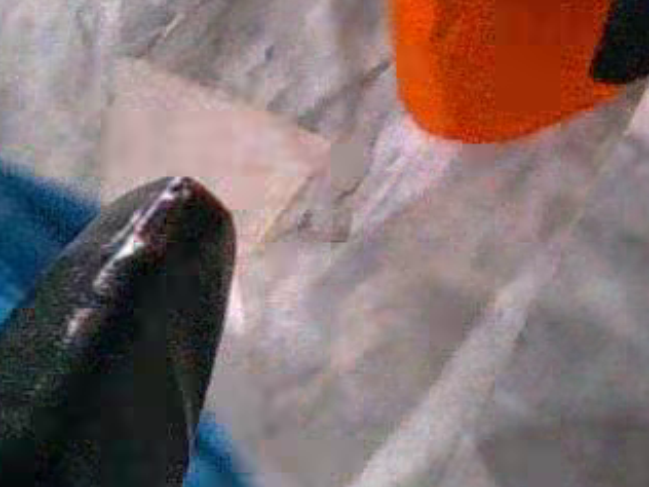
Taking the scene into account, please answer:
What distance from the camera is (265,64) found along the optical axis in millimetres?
1038

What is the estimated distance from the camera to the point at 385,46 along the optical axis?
1029 mm

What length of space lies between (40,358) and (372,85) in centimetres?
95.8

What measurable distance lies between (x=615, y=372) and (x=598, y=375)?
16 mm

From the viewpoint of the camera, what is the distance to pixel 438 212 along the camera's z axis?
0.906 meters

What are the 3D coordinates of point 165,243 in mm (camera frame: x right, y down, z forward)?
(-15, 0, 82)

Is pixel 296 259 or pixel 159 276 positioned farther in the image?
pixel 296 259

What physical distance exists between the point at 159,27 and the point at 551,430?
2.286 ft

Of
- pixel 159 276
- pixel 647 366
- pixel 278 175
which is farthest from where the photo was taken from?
pixel 278 175

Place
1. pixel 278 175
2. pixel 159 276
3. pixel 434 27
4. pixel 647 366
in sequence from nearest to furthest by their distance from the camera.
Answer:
1. pixel 159 276
2. pixel 434 27
3. pixel 647 366
4. pixel 278 175

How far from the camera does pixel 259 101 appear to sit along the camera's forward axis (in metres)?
1.011

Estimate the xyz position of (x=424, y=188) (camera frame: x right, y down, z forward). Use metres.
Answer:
(0.113, -0.062, 0.924)

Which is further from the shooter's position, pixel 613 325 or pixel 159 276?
pixel 613 325

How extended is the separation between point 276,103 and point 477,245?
306 mm

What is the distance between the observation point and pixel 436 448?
2.589ft

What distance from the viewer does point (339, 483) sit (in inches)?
31.00

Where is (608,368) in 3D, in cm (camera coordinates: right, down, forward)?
(28.1, 12.4, 79.9)

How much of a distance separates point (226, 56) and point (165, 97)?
0.093 metres

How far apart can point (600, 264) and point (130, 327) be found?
83.2 centimetres

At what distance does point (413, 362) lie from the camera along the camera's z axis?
0.830 m

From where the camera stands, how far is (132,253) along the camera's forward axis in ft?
0.269

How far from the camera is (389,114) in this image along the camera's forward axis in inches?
38.50

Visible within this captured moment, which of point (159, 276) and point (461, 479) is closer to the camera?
point (159, 276)
